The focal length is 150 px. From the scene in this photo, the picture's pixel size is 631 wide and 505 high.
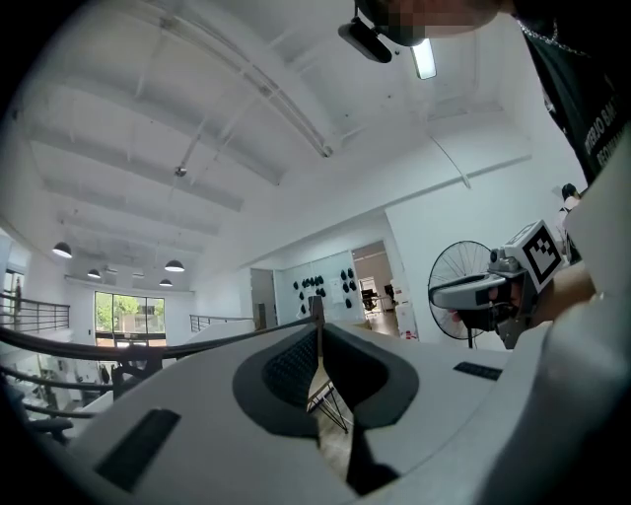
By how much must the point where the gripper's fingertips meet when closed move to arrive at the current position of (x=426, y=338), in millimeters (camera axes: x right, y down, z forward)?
(1139, 858, 1101)

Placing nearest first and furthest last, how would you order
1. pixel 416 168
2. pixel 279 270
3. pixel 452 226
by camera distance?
pixel 452 226, pixel 416 168, pixel 279 270

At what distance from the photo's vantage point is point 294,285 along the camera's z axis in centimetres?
458.8

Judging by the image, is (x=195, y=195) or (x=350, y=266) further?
(x=350, y=266)

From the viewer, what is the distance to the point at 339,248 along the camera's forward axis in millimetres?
4032

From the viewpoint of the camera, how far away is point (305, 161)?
251.6cm

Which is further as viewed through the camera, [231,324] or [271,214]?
[271,214]

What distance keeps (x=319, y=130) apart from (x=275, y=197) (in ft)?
4.82

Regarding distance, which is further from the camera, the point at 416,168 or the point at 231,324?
the point at 231,324

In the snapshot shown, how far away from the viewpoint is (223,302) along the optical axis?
3.77 metres

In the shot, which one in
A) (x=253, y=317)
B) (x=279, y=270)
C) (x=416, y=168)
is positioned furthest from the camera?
(x=279, y=270)

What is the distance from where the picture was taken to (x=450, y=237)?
1.23 metres

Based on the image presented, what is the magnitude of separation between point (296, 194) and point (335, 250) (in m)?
2.07

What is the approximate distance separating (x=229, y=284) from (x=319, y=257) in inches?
104.81

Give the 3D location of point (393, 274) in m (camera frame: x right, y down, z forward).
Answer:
(1.765, 0.530, 3.146)

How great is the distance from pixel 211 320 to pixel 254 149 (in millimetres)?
5079

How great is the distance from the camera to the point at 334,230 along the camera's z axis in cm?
211.0

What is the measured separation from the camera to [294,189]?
2.52 meters

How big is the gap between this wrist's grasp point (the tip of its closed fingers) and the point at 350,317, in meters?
3.87

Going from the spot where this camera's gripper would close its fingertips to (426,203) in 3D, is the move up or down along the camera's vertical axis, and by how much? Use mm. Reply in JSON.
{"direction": "up", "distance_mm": 586}

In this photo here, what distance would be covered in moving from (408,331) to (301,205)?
254.5 centimetres

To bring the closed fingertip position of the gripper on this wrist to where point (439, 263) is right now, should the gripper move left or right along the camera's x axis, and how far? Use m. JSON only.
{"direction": "right", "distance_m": 0.899}

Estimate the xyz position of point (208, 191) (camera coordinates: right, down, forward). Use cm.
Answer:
(-239.9, -133.1, 277.3)

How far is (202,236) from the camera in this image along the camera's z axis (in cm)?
411.9

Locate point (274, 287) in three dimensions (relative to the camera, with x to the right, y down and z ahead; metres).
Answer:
(-1.294, 1.126, 4.475)

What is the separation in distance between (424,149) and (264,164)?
8.389 feet

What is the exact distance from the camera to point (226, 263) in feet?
11.42
